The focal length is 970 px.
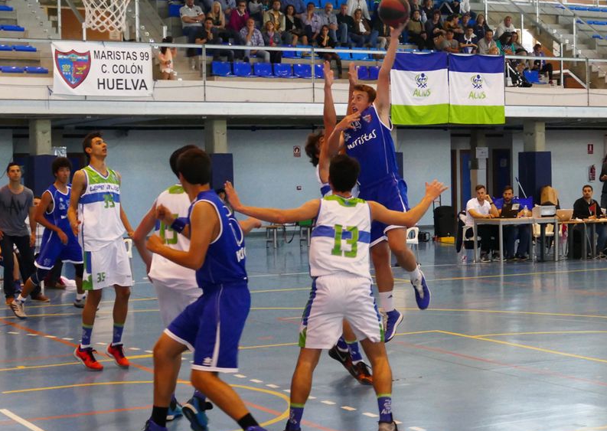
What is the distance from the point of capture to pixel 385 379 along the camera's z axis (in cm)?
576

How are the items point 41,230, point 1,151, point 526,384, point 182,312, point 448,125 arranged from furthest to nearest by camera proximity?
point 448,125 > point 1,151 > point 41,230 > point 526,384 > point 182,312

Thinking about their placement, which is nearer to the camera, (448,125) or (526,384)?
(526,384)

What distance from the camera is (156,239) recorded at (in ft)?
16.9

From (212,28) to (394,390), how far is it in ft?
54.0

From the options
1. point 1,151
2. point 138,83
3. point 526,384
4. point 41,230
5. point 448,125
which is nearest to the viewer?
point 526,384

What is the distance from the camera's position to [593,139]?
31.1m

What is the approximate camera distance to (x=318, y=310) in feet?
18.6

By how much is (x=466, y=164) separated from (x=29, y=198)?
2009 cm

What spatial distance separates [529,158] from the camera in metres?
25.3

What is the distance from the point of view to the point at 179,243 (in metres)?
6.46

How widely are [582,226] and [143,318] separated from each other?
1025 cm

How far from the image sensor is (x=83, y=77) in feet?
62.3

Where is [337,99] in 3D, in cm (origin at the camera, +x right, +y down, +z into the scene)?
(78, -270, 2260)

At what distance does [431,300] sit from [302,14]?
13.3 metres

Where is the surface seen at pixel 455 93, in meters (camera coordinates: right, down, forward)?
(3.35, -2.70, 21.54)

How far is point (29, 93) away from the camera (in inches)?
749

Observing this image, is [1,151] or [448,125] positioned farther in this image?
[448,125]

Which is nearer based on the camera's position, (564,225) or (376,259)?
(376,259)

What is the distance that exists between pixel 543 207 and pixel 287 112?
6324 mm

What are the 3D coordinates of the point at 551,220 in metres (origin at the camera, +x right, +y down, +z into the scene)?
(4.62, 0.09, 18.29)

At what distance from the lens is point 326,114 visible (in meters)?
7.49

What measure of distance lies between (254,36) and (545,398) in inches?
675
